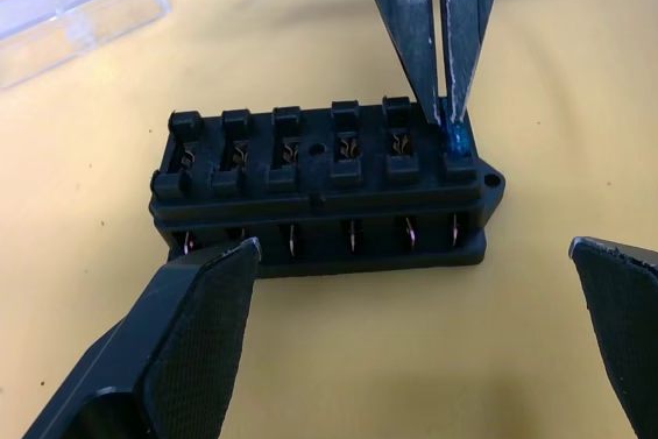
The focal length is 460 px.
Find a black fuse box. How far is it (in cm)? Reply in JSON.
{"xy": [347, 188], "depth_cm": 12.2}
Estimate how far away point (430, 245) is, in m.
0.13
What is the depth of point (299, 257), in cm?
13.4
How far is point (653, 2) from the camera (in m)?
0.19
